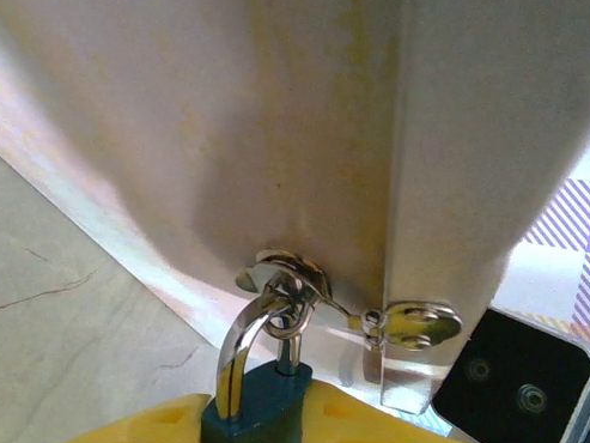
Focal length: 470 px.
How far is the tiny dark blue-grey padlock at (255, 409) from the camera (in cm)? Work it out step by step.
Physical size ~ 1.6 cm
Edge pixels: (210, 404), (300, 415)
Size in pixels = sqrt((300 - 210)**2 + (415 - 404)**2) = 91 px
Depth = focal length * physical size / size in pixels = 470 * 1.6 / 91 = 8.3 cm
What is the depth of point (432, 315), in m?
0.08
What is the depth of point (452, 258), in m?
0.07
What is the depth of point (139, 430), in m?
0.07
